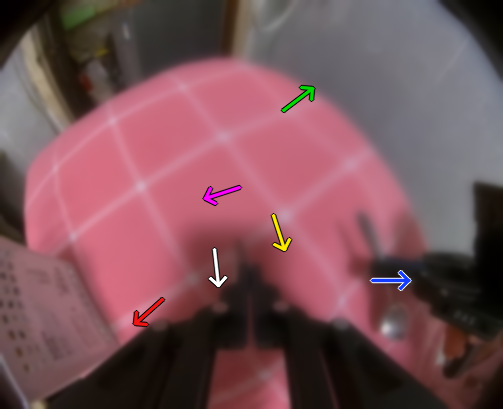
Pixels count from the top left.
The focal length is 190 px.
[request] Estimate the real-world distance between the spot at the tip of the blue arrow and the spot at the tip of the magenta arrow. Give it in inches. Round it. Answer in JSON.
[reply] {"value_in": 8}
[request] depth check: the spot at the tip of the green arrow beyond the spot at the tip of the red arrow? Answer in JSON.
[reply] {"value": true}
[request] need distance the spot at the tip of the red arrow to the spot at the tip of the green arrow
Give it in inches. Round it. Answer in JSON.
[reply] {"value_in": 32}
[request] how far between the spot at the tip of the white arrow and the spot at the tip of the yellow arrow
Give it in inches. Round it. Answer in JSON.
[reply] {"value_in": 3}
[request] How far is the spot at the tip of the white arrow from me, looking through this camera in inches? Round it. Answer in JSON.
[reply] {"value_in": 6}
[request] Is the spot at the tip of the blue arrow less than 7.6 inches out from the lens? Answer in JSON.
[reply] {"value": true}
